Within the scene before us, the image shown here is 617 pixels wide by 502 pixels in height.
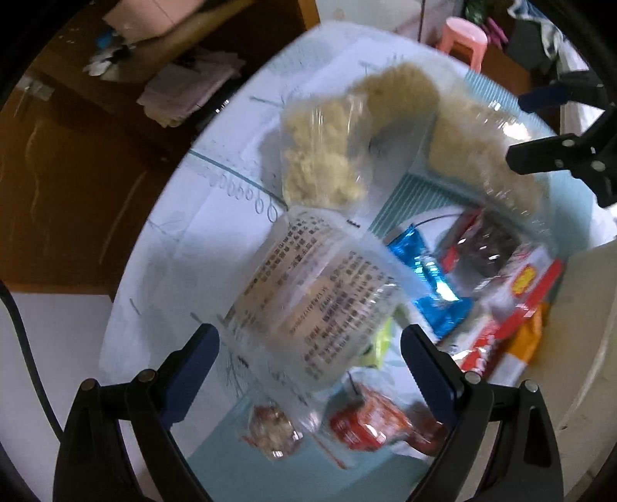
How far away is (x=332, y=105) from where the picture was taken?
0.152m

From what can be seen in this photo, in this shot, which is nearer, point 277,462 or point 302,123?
point 302,123

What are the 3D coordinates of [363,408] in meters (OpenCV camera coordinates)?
(0.042, 0.106, 0.146)

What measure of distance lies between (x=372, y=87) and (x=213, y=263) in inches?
8.10

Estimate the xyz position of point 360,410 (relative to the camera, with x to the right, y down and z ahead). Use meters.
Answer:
(0.039, 0.108, 0.146)

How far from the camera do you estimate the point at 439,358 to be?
77mm

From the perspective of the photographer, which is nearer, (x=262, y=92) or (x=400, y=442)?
(x=400, y=442)

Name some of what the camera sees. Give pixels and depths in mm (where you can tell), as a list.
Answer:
- printed clear bag (309, 293)
- table (162, 270): 214 mm

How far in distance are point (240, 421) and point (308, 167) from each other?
231 mm

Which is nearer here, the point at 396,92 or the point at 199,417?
the point at 396,92

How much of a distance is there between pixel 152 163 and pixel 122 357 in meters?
0.978

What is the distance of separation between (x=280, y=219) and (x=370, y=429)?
0.178 meters

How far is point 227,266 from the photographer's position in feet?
0.648

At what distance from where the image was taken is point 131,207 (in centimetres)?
87.9

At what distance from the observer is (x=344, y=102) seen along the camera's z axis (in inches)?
6.09

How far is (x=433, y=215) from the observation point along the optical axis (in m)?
0.166

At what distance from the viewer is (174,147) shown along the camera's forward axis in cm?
86.0

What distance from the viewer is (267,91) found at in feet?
0.679
